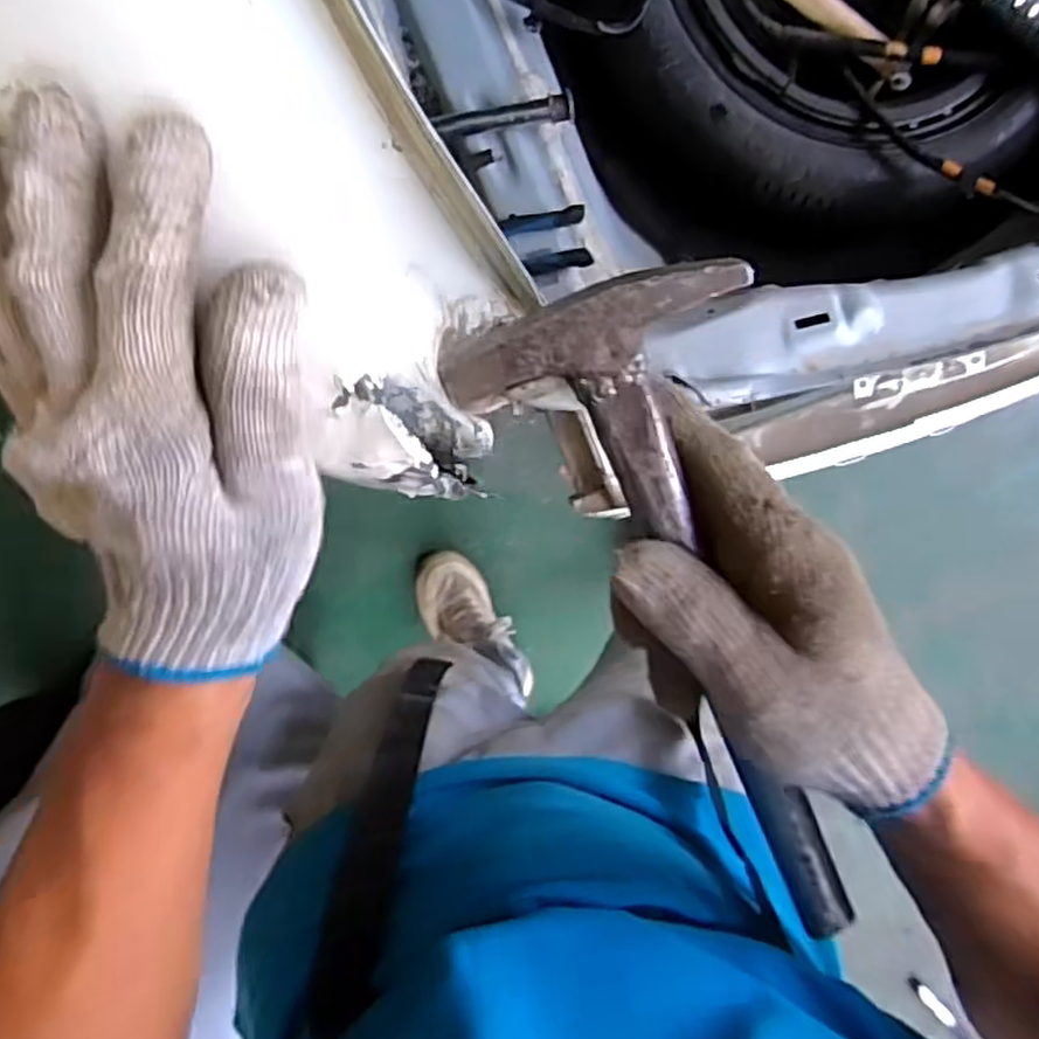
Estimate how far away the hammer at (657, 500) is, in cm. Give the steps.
Edges: (709, 261), (819, 940)
True span across the view ~ 25.2 cm
Span in pixels = sqrt((819 - 709)**2 + (940 - 261)**2) = 688 px
Focal length ~ 820 px
Distance = focal length * true span / span in pixels = 820 * 25.2 / 688 = 30.0 cm
